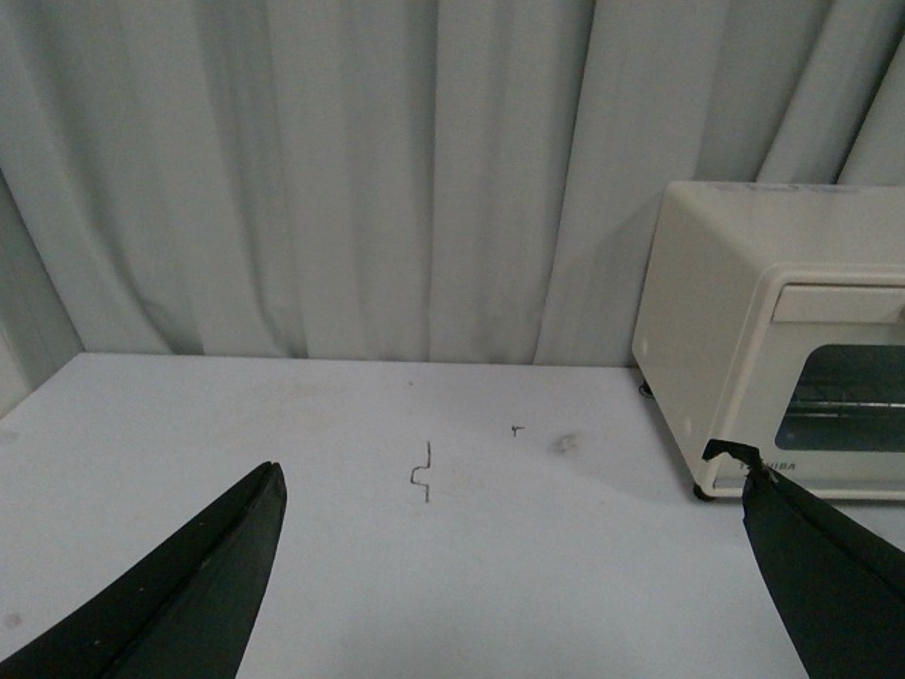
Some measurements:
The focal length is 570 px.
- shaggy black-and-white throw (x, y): Not in frame
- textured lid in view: No
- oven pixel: 771,355
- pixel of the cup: Can't see any cup
